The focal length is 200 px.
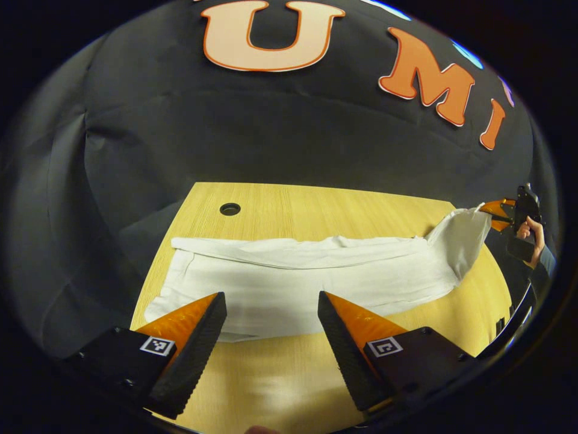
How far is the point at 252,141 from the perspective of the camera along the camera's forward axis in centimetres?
46.5

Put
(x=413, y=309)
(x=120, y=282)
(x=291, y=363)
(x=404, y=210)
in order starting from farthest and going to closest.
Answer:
(x=404, y=210), (x=120, y=282), (x=413, y=309), (x=291, y=363)

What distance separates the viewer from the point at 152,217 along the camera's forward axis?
498 mm

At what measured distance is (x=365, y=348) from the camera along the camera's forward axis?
67 mm

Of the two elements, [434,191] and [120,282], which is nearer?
[120,282]

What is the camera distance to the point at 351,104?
382 millimetres

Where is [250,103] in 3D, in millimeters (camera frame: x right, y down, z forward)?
(-84, -309, 379)

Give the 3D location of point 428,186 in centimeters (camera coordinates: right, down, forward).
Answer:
(55.5, -13.8, 60.6)

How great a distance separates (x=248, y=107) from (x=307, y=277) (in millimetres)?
446

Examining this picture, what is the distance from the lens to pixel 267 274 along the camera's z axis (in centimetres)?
33.7

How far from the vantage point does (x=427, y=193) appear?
642 mm

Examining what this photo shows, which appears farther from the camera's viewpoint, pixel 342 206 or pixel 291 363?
pixel 342 206

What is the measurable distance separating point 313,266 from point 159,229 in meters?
0.501

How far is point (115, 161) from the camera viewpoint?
33.4 centimetres

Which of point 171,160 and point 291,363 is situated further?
point 171,160

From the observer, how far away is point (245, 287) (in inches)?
12.13

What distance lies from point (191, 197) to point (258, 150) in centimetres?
25.8

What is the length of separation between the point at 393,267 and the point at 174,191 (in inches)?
25.76

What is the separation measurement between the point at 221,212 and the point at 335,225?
0.981 ft

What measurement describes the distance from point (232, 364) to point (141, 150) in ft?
1.921

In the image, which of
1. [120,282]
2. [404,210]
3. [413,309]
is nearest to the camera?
[413,309]

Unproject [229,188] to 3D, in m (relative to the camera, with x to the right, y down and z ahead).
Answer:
(-0.186, -0.101, 0.581)

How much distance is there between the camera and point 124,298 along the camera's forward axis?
40.8cm
